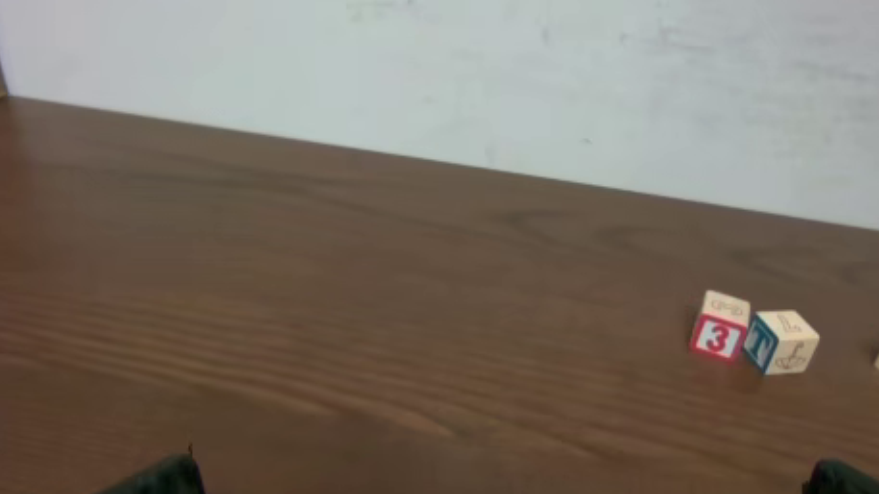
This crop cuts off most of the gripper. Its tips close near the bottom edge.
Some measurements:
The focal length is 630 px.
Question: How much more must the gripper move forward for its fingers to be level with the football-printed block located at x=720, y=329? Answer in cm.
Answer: 26.3 centimeters

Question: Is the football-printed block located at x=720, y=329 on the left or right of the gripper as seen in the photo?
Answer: right

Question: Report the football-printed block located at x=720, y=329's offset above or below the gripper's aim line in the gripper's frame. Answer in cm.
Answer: down 13.3 centimeters

